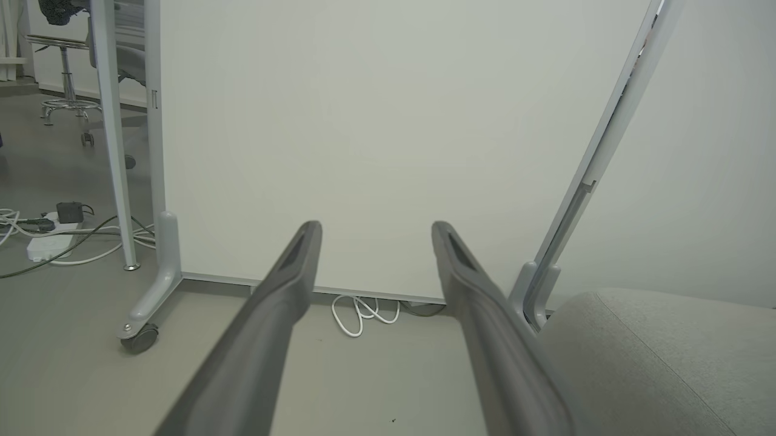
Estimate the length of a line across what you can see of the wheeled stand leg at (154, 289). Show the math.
Actual size ≈ 27.2 cm
Edge pixels: (132, 352), (177, 229)
Apparent size = sqrt((177 - 132)^2 + (352 - 229)^2) = 131 px
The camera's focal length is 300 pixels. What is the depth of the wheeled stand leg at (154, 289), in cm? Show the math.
Depth = focal length * actual size / apparent size = 300 * 27.2 / 131 = 62.3 cm
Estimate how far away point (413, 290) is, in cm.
84.1
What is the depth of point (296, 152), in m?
0.65
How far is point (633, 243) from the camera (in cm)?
84.8
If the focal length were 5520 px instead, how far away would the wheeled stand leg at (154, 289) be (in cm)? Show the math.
Depth = focal length * actual size / apparent size = 5520 * 27.2 / 131 = 1146.1 cm
